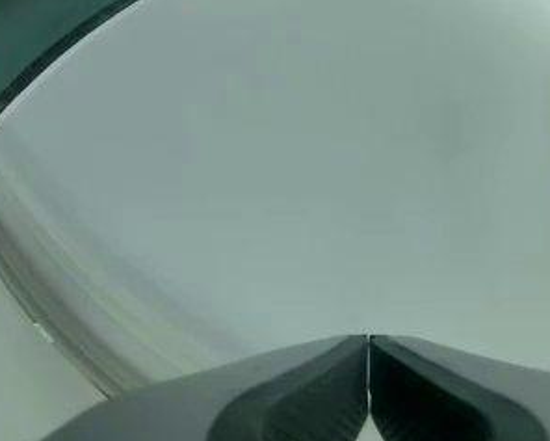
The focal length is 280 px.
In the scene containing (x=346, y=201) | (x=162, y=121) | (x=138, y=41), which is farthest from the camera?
(x=138, y=41)

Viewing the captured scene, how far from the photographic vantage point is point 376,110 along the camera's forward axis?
561 mm

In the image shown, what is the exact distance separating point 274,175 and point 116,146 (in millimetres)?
323

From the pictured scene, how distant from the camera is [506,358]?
0.367 m

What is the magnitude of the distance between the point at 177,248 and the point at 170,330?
0.126 metres

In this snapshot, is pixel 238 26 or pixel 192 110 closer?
pixel 192 110

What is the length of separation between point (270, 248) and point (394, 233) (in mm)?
217

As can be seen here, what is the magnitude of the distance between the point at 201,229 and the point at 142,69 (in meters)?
0.434

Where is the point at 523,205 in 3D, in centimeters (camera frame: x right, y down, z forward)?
(54.6, -2.4, 46.5)

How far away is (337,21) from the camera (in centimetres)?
68.2

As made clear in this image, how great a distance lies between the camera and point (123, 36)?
26.39 inches

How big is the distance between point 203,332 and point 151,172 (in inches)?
11.52

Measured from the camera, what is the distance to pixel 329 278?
44.2cm

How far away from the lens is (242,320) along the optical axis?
1.404 feet

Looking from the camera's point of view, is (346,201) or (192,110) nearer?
(346,201)

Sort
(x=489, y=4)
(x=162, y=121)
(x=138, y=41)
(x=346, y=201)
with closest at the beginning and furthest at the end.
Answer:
(x=346, y=201)
(x=162, y=121)
(x=138, y=41)
(x=489, y=4)

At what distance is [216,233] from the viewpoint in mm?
477

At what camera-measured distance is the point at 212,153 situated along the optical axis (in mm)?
531

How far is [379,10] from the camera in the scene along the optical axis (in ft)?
2.352

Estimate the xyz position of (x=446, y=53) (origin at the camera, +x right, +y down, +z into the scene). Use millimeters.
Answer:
(490, -513, 646)

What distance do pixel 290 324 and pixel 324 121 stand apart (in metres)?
0.391

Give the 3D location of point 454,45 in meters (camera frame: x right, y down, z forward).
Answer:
(0.537, -0.564, 0.662)
